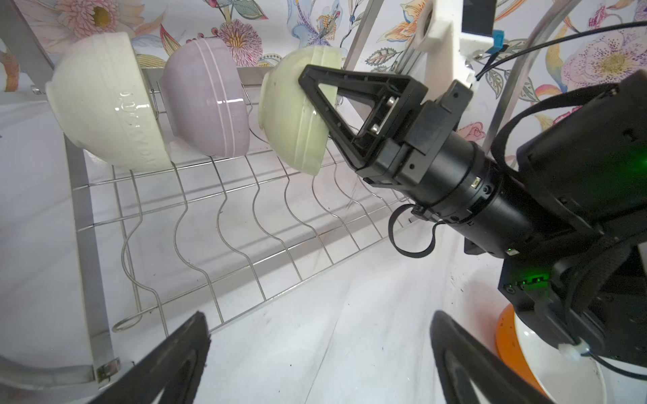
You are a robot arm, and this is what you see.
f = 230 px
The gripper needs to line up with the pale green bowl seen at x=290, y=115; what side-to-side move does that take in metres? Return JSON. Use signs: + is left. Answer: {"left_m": 0.022}
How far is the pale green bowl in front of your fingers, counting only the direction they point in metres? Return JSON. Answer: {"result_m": 0.135}
